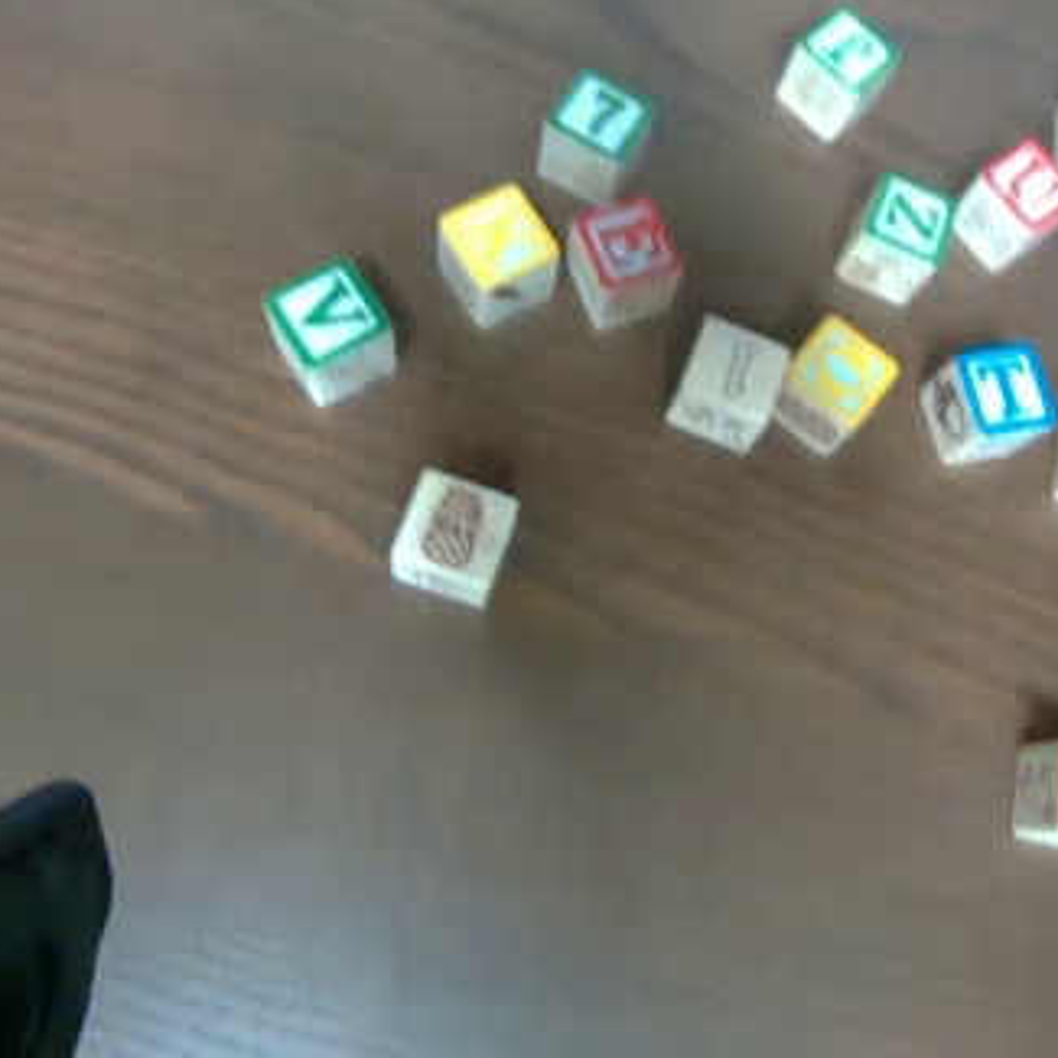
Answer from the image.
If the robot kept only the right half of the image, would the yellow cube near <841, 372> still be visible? yes
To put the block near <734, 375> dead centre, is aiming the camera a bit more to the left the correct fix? no
